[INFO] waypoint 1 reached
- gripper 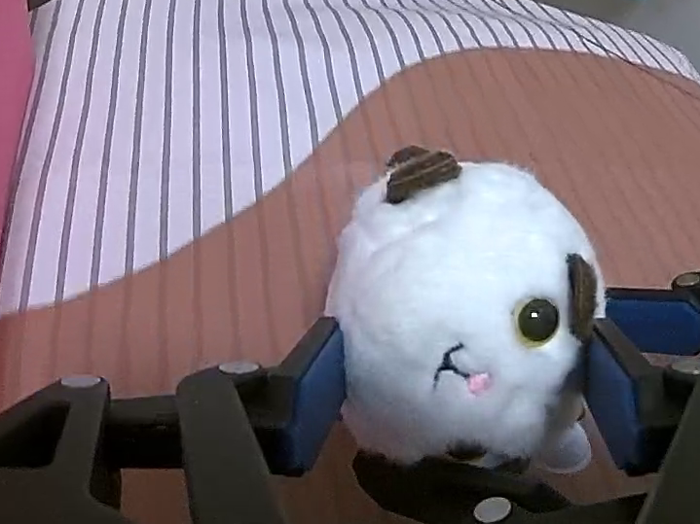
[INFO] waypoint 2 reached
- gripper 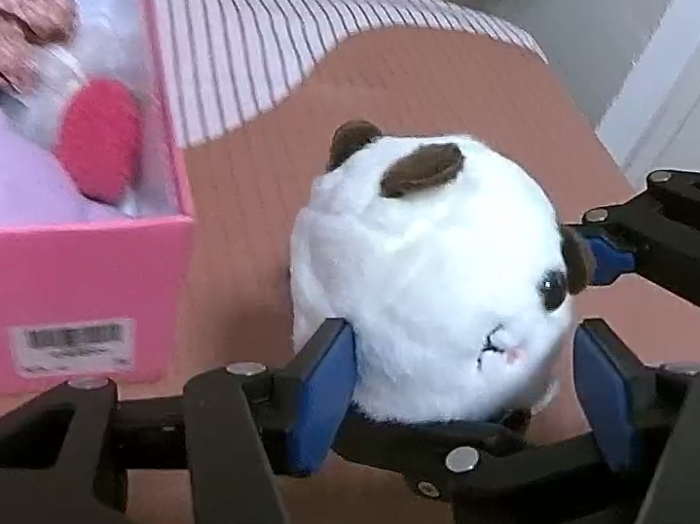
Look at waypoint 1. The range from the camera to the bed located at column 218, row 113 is twelve inches.
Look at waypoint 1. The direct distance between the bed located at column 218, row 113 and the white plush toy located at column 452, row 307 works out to eight inches.
